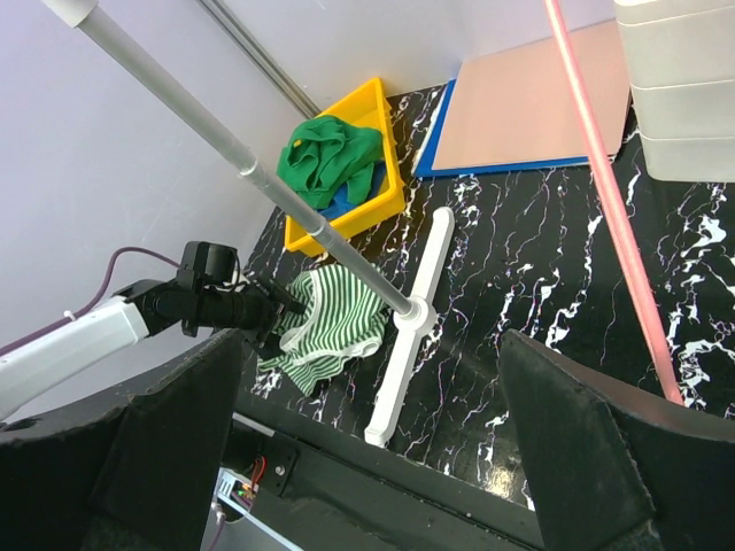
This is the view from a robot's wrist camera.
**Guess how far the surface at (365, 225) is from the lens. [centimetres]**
Close to 82.6 cm.

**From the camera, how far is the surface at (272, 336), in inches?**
It's 28.3 in away.

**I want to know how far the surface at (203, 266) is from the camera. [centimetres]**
I'd say 62.2 cm.

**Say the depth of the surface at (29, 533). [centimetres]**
6.2 cm, roughly.

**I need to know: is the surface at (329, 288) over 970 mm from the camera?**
No.

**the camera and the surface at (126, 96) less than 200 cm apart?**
Yes.

